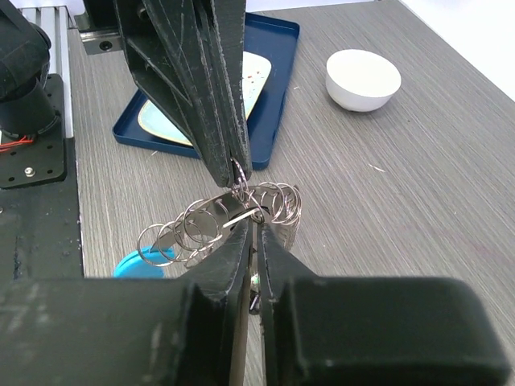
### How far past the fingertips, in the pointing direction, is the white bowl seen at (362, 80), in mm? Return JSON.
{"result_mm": 371}

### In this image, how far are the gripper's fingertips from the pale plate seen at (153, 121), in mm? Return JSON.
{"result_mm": 315}

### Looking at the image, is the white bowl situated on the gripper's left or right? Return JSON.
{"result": "right"}

